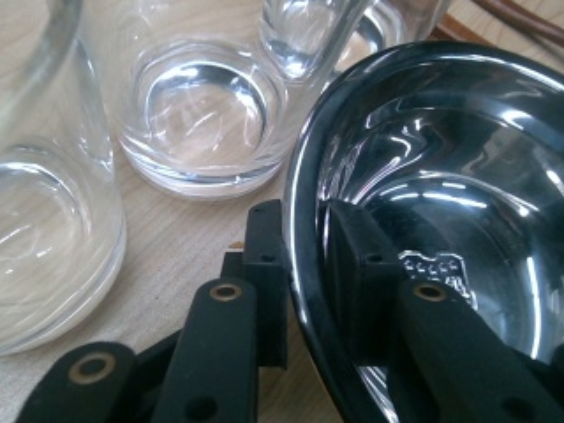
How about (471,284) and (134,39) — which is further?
(134,39)

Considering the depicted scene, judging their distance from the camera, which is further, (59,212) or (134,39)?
(134,39)

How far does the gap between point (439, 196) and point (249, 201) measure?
6.3cm

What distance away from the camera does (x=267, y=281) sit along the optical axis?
73mm

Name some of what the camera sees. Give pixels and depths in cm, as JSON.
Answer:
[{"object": "shiny bowl", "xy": [492, 219], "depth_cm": 12.5}]

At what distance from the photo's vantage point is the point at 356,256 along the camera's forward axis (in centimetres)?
7.3

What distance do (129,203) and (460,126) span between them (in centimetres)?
10.7

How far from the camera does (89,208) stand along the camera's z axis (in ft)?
0.383

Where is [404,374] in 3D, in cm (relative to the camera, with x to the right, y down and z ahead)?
(2.1, 2.8, 6.6)

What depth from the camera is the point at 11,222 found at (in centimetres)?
10.6

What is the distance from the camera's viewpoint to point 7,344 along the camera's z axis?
9.6 cm

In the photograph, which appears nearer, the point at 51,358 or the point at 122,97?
the point at 51,358

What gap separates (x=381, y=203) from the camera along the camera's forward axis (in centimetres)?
12.1

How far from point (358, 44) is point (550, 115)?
0.304ft

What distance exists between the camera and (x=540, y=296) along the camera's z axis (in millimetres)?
117

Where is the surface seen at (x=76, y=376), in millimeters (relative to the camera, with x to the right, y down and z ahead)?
(-29, 23, 53)

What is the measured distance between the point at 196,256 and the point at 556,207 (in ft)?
0.363

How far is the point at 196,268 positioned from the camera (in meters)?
0.122
